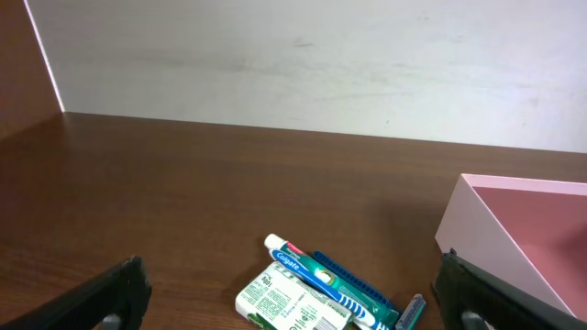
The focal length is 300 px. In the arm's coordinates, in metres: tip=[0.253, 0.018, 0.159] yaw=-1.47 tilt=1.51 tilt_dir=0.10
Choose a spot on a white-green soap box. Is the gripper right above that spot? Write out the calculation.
White-green soap box: pixel (292, 305)
Going straight down, the gripper lands: below the picture
Error right in the picture ≈ 0.007 m
Error up in the picture ≈ 0.088 m
Picture right, in the arm's axes = (cos(yaw), sin(yaw)) = (cos(-1.47), sin(-1.47)) = (0.101, -0.995)
Picture up, in the arm's axes = (-sin(yaw), cos(yaw)) = (0.995, 0.101)
Move = error right × picture right + error up × picture up = 0.007 × (0.101, -0.995) + 0.088 × (0.995, 0.101) = (0.088, 0.002) m
Goal = tip + move = (0.253, 0.018) + (0.088, 0.002) = (0.341, 0.020) m
Distance to move = √(0.088² + 0.002²) = 0.088 m
Lined up (within 0.02 m)? 0.088 ≥ 0.02, so no
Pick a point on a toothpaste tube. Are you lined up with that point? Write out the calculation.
Toothpaste tube: pixel (316, 271)
Going straight down, the gripper lands: below the picture
Error right in the picture ≈ 0.030 m
Error up in the picture ≈ 0.132 m
Picture right, in the arm's axes = (cos(yaw), sin(yaw)) = (cos(-1.47), sin(-1.47)) = (0.101, -0.995)
Picture up, in the arm's axes = (-sin(yaw), cos(yaw)) = (0.995, 0.101)
Move = error right × picture right + error up × picture up = 0.030 × (0.101, -0.995) + 0.132 × (0.995, 0.101) = (0.134, -0.017) m
Goal = tip + move = (0.253, 0.018) + (0.134, -0.017) = (0.387, 0.001) m
Distance to move = √(0.134² + (-0.017)²) = 0.135 m
Lined up (within 0.02 m)? 0.135 ≥ 0.02, so no
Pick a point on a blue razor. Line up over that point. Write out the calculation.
Blue razor: pixel (412, 313)
Going straight down, the gripper lands: below the picture
Error right in the picture ≈ 0.113 m
Error up in the picture ≈ 0.097 m
Picture right, in the arm's axes = (cos(yaw), sin(yaw)) = (cos(-1.47), sin(-1.47)) = (0.101, -0.995)
Picture up, in the arm's axes = (-sin(yaw), cos(yaw)) = (0.995, 0.101)
Move = error right × picture right + error up × picture up = 0.113 × (0.101, -0.995) + 0.097 × (0.995, 0.101) = (0.108, -0.103) m
Goal = tip + move = (0.253, 0.018) + (0.108, -0.103) = (0.361, -0.085) m
Distance to move = √(0.108² + (-0.103)²) = 0.149 m
Lined up already (within 0.02 m)? 0.149 ≥ 0.02, so no
